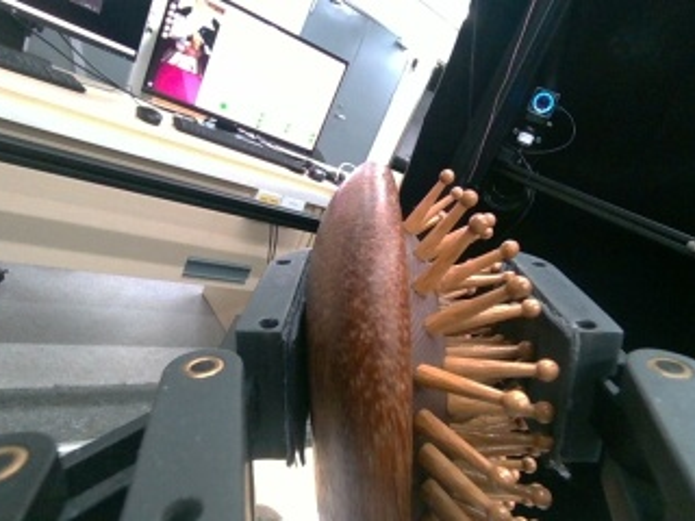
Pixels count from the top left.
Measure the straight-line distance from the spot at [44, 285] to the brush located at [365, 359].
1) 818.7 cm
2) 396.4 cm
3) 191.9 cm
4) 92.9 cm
3
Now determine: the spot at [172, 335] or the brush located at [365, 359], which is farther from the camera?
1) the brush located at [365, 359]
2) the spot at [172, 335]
2
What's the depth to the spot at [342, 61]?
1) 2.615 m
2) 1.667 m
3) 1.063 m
2
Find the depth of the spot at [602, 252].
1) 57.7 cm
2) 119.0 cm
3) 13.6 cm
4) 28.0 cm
2
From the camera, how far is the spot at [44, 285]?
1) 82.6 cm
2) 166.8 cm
2
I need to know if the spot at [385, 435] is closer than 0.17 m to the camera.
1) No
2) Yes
2
